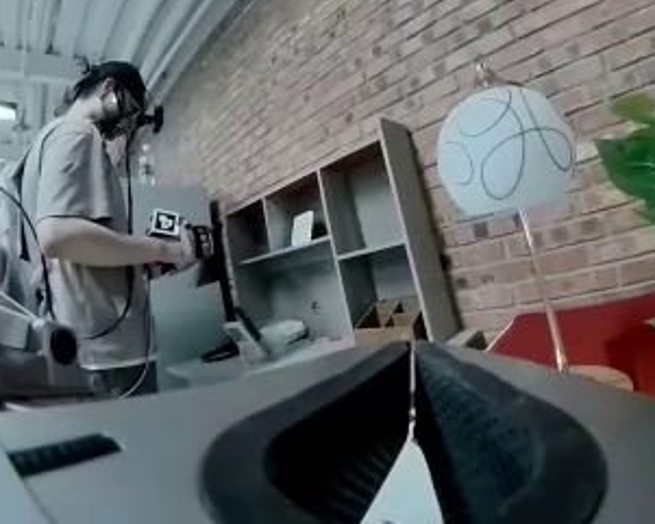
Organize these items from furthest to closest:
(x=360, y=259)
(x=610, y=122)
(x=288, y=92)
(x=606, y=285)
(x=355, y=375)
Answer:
1. (x=288, y=92)
2. (x=360, y=259)
3. (x=606, y=285)
4. (x=610, y=122)
5. (x=355, y=375)

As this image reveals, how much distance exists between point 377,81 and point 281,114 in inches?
20.69

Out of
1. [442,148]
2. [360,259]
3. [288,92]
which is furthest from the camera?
[288,92]

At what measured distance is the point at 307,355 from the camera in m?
1.060

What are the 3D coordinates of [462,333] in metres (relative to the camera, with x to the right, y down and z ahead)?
(0.342, 0.199, 0.822)

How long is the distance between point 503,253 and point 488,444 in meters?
0.778

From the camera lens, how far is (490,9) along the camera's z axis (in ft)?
2.016

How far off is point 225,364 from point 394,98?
104.2cm

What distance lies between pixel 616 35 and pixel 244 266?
149.4 cm

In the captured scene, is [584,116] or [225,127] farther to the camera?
[225,127]

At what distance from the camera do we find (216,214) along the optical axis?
1.845 meters

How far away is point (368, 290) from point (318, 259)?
0.275 meters

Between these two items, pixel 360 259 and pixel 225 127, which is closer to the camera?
pixel 360 259

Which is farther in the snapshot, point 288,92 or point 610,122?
point 288,92

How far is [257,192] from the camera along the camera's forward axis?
1501 millimetres

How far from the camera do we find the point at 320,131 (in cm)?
114.9

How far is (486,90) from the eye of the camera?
0.230m

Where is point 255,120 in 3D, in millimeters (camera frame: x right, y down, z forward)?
(-358, -642, 1464)

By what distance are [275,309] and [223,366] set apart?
396 millimetres

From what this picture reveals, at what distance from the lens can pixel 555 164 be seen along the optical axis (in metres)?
0.207

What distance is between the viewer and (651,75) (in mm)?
391

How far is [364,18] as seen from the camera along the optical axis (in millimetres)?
925

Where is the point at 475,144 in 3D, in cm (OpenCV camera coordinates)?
(11.6, -9.1, 23.0)
